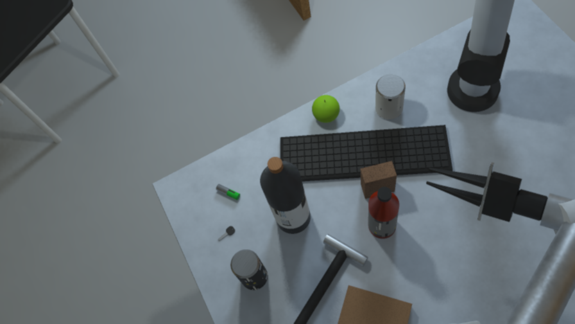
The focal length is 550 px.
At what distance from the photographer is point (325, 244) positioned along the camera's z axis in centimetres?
131.4

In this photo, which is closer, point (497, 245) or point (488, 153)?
point (497, 245)

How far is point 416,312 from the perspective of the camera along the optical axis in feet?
4.04

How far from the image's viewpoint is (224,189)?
1.41 m

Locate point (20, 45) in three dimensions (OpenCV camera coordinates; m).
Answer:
(-0.950, -0.412, 1.938)

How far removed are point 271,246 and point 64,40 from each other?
5.725ft

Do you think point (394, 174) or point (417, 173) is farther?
point (417, 173)

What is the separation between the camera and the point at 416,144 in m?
1.40

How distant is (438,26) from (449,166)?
3.716 ft

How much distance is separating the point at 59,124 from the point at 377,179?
1.60m

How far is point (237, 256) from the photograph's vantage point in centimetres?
121.6

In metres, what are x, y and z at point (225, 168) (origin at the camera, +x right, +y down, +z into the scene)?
(-0.165, 0.016, 1.457)

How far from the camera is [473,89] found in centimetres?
138.8

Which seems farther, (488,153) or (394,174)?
(488,153)

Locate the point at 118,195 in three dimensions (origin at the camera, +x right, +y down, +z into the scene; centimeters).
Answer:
(-66.6, 13.0, 214.8)

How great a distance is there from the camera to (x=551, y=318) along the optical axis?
81.9 centimetres

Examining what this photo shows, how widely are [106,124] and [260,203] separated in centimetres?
117.1

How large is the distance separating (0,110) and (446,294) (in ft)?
6.81

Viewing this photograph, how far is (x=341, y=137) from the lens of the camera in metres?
1.43

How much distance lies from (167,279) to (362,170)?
0.99 meters

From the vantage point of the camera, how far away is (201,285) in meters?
1.32
